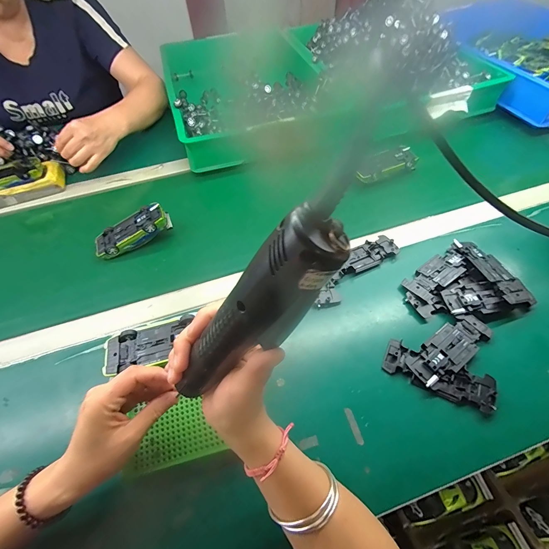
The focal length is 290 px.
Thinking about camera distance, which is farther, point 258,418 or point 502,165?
point 502,165

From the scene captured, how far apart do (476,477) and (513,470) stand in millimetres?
57

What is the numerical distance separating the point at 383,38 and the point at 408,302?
0.618 meters

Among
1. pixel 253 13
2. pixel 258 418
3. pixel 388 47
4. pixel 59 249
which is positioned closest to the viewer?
pixel 258 418

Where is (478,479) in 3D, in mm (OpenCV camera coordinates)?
(307, 309, 438)

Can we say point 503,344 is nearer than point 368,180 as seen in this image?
Yes

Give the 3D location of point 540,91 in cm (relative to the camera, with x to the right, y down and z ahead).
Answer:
(56.4, -38.7, 61.7)

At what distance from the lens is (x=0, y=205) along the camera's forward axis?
1.901ft

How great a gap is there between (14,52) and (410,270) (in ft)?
3.238

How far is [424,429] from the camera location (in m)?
0.332

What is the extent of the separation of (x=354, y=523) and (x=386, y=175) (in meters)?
0.537

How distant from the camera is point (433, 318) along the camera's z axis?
0.408 meters

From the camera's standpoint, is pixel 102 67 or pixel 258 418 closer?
pixel 258 418

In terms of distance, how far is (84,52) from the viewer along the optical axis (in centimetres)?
67.2

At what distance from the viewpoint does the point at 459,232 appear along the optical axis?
496 millimetres

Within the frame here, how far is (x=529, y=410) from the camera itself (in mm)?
342

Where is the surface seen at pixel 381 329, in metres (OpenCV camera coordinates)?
(0.151, 0.077, 0.408)

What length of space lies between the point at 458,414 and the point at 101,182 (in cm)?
74.0

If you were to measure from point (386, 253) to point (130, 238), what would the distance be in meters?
0.422

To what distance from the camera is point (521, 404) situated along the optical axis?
0.344 metres

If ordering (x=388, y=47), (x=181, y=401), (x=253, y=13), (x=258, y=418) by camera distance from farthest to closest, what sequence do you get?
1. (x=253, y=13)
2. (x=388, y=47)
3. (x=181, y=401)
4. (x=258, y=418)

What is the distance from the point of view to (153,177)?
0.625m

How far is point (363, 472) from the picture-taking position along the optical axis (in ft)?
1.053
